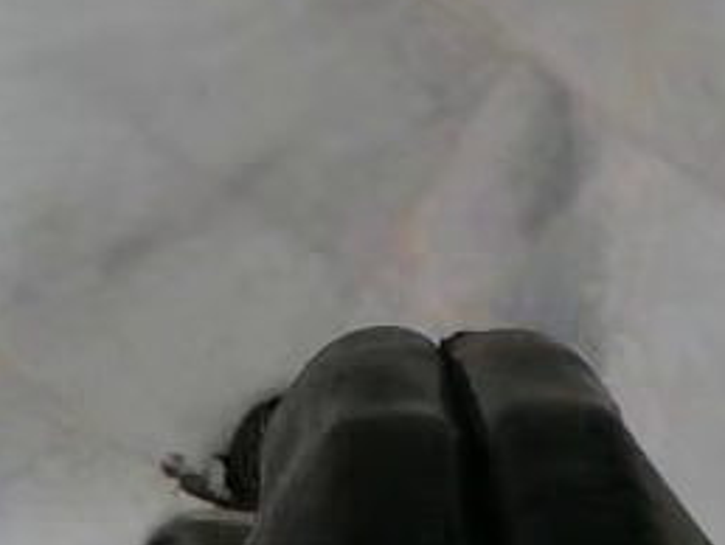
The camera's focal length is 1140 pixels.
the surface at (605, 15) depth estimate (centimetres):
64.5
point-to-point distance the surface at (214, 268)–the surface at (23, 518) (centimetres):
17.8
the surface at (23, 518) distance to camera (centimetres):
64.6
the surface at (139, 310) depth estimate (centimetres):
64.5
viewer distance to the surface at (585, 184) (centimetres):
64.6
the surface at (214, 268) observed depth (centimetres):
64.5
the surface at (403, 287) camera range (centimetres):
64.5
